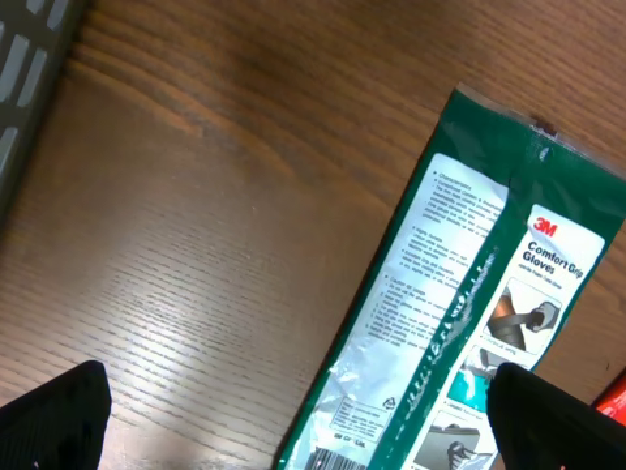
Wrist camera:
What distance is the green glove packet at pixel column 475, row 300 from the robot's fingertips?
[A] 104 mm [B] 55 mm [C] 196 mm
C
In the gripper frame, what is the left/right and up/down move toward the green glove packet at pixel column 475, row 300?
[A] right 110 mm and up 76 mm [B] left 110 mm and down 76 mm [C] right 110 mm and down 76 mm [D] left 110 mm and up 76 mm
C
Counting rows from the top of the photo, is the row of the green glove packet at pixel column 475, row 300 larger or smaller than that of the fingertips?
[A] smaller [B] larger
A
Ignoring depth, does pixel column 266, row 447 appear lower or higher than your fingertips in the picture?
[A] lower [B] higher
A
